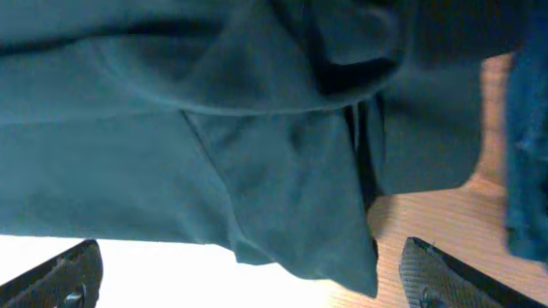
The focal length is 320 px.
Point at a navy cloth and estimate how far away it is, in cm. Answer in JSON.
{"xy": [534, 83], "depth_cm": 18.0}
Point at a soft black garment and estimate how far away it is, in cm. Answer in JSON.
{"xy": [295, 50], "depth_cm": 19.2}
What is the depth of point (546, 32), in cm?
17.2
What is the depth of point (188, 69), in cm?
20.1
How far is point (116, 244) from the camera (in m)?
0.270
